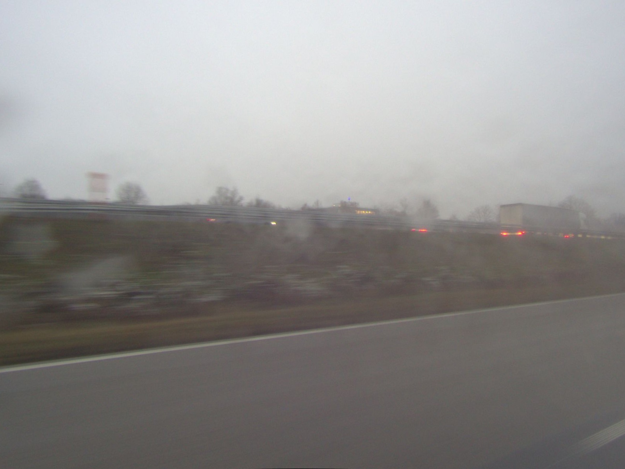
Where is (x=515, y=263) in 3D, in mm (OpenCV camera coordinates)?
(14149, 1932, 27123)

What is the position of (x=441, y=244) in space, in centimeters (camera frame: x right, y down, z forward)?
(825, 59, 2477)

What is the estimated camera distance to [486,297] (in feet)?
31.8

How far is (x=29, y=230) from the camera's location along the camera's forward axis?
13.8m

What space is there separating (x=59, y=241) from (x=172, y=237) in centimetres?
403

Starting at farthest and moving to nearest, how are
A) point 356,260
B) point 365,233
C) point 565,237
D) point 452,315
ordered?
1. point 565,237
2. point 365,233
3. point 356,260
4. point 452,315

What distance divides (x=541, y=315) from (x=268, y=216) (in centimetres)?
1464

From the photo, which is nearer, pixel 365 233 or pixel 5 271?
pixel 5 271

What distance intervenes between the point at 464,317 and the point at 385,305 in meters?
1.62

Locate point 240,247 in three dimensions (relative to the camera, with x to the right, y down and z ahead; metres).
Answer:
(-3.23, 0.58, 17.25)

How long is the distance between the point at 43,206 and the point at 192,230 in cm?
591

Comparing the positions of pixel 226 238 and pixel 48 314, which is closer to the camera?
pixel 48 314

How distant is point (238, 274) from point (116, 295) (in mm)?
4722

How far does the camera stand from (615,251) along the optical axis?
1523 inches

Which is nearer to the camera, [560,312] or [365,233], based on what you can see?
[560,312]

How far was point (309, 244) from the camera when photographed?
63.7 feet

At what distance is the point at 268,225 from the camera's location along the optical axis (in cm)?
1957

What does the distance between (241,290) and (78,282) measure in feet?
18.3

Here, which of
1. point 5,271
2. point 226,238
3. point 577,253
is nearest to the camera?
point 5,271

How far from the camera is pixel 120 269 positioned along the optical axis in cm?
1389

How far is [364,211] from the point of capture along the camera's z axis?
78.3ft

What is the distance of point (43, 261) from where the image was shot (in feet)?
42.4

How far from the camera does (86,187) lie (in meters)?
17.3
